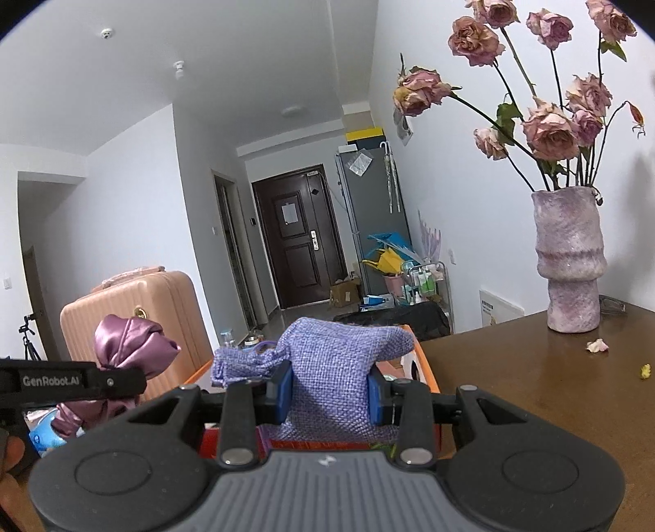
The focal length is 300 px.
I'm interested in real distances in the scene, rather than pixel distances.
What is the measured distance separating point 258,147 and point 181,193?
2183 mm

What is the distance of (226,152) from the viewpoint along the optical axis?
12.362 ft

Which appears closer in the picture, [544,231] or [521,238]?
[544,231]

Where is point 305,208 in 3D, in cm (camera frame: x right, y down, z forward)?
(-36.5, -136.0, 465.4)

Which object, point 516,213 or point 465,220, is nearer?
point 516,213

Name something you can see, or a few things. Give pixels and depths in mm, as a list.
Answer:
- brown table (532, 389): 305 mm
- lavender woven pouch (332, 360): 127 mm
- satin pouch (131, 344): 184 mm

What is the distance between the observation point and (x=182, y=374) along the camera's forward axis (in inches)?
18.34

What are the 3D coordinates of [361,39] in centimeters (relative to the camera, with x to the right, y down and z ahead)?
(27.0, -213.4, 185.9)

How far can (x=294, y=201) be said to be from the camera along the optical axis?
4.64 metres

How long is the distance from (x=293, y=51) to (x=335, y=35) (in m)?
0.44

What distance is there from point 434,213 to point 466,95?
101.0cm

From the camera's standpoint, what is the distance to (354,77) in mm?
2559

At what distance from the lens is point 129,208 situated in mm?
2534

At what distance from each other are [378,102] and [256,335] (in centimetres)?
286.5

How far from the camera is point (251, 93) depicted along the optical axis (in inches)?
104.95

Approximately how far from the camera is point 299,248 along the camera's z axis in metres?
4.77

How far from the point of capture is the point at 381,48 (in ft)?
5.86

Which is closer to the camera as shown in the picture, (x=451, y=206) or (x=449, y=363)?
(x=449, y=363)
